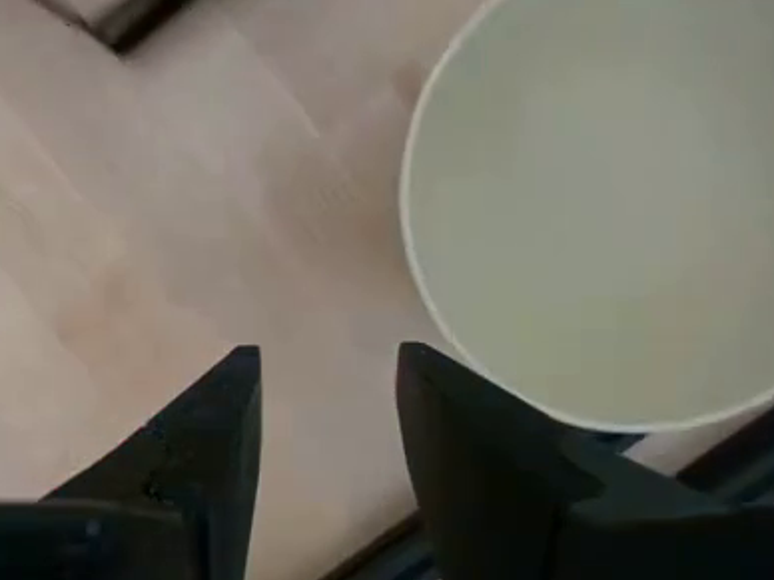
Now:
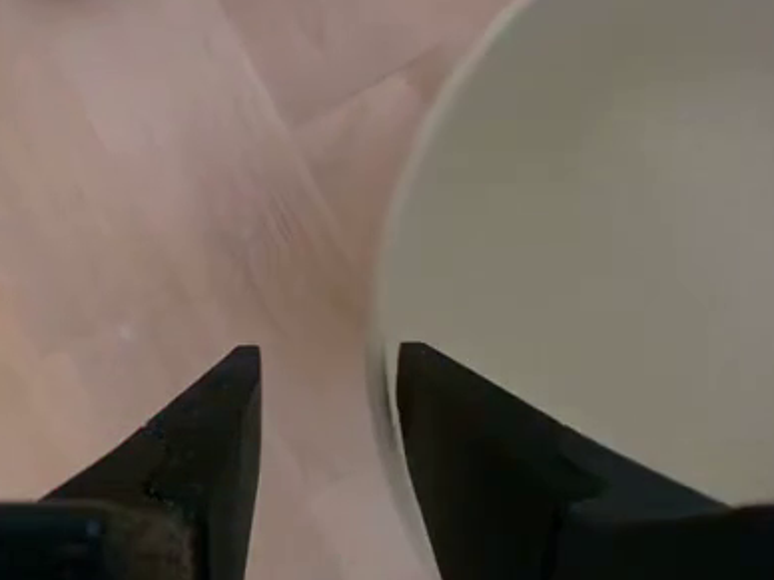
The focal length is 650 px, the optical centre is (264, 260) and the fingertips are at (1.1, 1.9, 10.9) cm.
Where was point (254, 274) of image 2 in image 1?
[316, 234]
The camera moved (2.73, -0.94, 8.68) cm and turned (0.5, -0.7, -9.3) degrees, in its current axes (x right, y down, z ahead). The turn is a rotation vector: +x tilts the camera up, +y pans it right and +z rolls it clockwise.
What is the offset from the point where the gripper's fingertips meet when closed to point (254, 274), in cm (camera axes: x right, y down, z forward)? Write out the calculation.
In image 1: (316, 234)
Lens distortion: small
With the camera's turn undone = (316, 234) rotated by (-0.5, 0.7, 9.3) degrees = (327, 249)
Disparity in x = 327 − 254 = 73 px
Pixels from centre = 327 − 264 = 63 px
Depth = (focal length × move right − pixels from centre × move ahead) / disparity = (650 × 2.73 − 63 × 8.68) / 73 = (1774.5 − 546.84) / 73 = 1227.66 / 73 = 16.8 cm
Right of the camera = (x − centre x) × depth / focal length = (254 − 264) × 16.8 / 650 = -0.3 cm
Down from the camera = (y − centre y) × depth / focal length = (274 − 260) × 16.8 / 650 = 0.4 cm
Offset = (right, down, depth) − fingertips = (-0.3, 0.4, 16.8) − (1.1, 1.9, 10.9) = (-1.4, -1.5, 5.9) cm
If I closed now, would that point be between the fingertips? no
